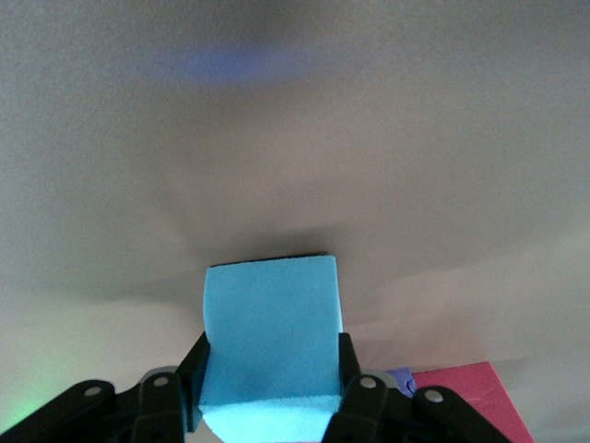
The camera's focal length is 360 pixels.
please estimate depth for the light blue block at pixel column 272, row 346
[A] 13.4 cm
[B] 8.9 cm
A
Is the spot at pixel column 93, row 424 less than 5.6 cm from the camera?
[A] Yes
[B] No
B
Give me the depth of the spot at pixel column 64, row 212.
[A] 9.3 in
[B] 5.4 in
B
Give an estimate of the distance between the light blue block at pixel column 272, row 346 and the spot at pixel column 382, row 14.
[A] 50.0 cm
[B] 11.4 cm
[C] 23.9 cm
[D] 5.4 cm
B
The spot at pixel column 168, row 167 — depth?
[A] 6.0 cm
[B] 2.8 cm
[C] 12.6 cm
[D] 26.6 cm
C
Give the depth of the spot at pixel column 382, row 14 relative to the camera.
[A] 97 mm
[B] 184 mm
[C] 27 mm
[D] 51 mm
A
